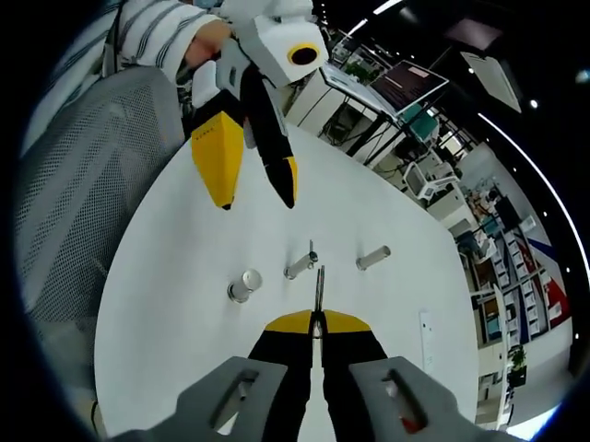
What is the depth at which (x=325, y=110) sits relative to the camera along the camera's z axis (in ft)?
5.440

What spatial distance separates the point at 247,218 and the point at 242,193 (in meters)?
0.046

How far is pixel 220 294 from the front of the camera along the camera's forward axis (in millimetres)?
201

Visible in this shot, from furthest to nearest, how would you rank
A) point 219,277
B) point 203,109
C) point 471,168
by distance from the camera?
1. point 471,168
2. point 219,277
3. point 203,109

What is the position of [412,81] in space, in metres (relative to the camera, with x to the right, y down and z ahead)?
(0.365, -0.502, 0.467)

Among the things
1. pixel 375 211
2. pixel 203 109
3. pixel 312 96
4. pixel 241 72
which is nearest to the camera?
pixel 203 109

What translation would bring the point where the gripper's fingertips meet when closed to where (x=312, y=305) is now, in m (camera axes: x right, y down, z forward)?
(0.002, 0.049, 0.131)

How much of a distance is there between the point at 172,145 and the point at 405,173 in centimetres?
228.7

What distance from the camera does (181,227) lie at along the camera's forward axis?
211 millimetres

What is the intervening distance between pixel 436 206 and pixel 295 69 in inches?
141.41

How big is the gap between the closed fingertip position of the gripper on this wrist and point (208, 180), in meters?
0.107

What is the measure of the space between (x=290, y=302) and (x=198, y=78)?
25.3 cm

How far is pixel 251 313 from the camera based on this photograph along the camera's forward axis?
0.208 meters

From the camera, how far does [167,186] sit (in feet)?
0.733

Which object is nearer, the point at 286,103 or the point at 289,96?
the point at 286,103

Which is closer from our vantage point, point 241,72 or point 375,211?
point 241,72

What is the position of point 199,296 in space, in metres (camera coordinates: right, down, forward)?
(-0.122, 0.079, 0.186)

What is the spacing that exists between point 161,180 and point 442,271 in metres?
0.812

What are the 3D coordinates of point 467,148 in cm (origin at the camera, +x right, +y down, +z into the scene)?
(451.1, -216.8, 379.0)

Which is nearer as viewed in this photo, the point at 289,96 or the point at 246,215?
the point at 246,215

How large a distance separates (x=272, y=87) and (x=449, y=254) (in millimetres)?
894

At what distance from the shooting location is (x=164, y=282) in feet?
0.554

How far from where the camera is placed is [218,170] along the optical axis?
8.1 cm

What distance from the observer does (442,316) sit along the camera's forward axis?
1.414 feet

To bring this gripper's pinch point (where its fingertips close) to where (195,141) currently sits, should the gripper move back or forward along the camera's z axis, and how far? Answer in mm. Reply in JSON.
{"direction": "back", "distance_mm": 47}

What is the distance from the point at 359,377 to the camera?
48 millimetres

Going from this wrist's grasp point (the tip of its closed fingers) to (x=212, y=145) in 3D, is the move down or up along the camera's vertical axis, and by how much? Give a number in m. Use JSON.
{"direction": "up", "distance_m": 0.099}
